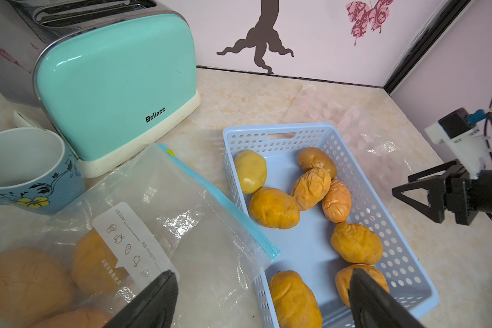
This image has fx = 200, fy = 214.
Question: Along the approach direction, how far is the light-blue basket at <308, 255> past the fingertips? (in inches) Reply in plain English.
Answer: Close to 7.4 inches.

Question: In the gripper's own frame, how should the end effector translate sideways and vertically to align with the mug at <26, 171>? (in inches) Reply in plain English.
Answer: The alignment correction needed for the mug at <26, 171> in the gripper frame is 11.5 inches to the left and 1.0 inches down.

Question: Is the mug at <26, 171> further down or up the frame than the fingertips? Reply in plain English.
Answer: The mug at <26, 171> is further up in the frame.

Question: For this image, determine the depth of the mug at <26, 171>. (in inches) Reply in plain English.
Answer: It's 9.7 inches away.

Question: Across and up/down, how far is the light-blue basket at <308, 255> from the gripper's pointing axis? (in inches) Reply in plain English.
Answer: The gripper should go 3.4 inches to the right and 7.8 inches down.

